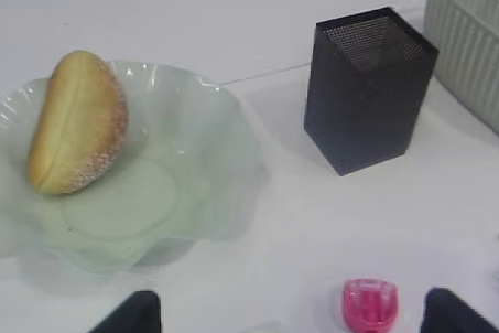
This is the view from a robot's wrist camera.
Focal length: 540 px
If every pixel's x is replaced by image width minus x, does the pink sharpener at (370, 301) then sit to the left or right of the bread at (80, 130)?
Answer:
Left.
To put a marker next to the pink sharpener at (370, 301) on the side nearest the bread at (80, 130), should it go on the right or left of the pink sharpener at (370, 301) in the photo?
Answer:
Left.
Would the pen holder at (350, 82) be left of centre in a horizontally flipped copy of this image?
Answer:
Yes.
